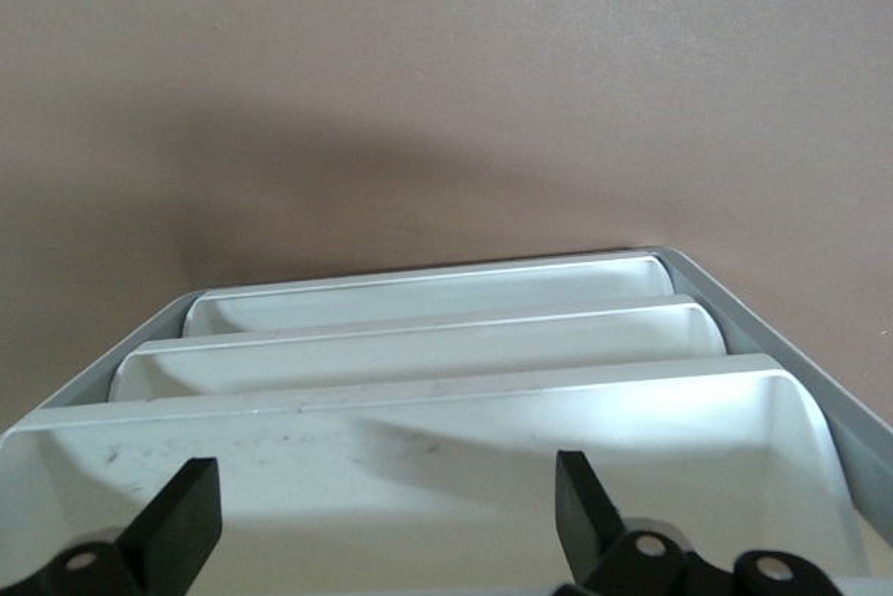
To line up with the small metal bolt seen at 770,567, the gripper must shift right.
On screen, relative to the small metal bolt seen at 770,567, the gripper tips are higher.
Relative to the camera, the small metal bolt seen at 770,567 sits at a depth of 9.5cm.
